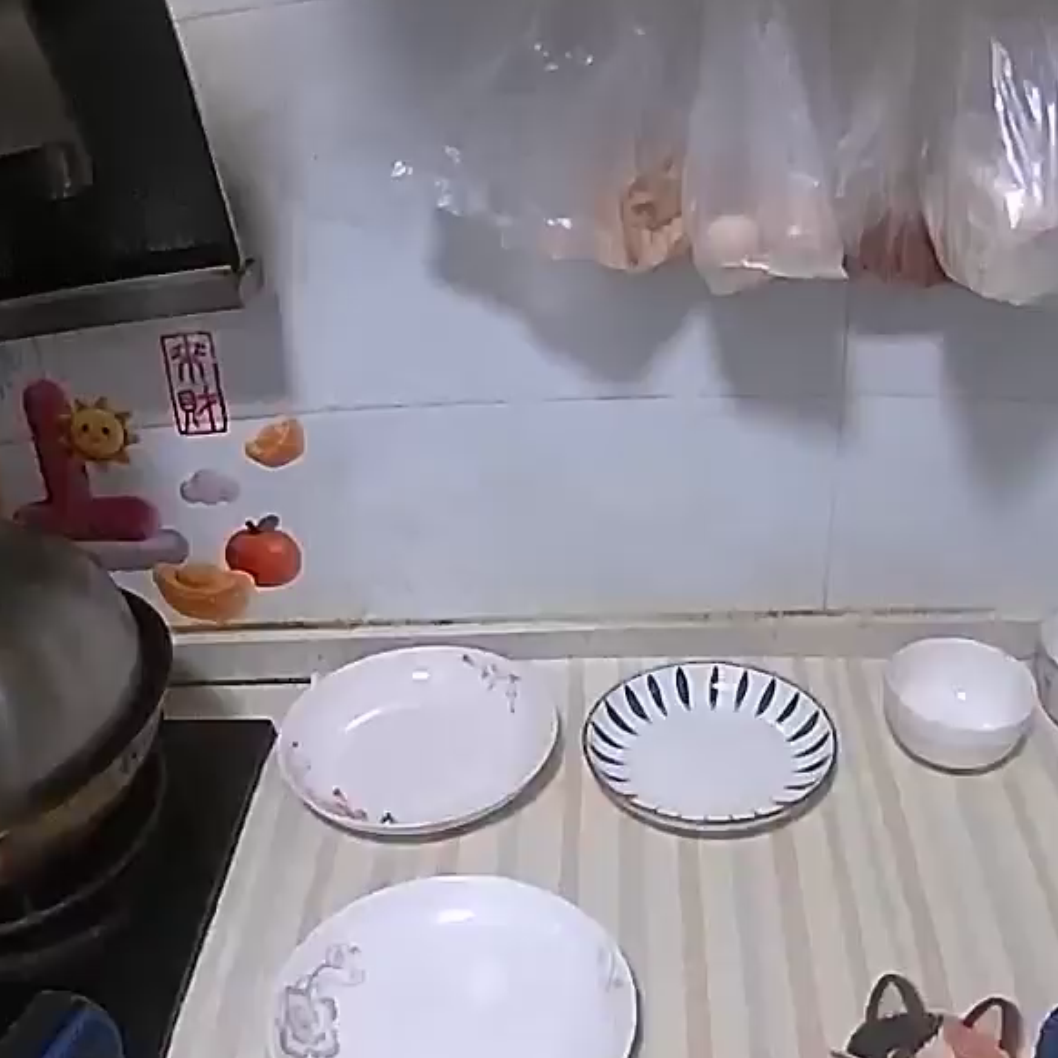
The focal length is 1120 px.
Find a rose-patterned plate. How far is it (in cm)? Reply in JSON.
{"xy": [449, 1018], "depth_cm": 61.6}
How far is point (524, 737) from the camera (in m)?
0.814
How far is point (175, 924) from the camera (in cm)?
67.4
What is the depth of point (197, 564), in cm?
84.4
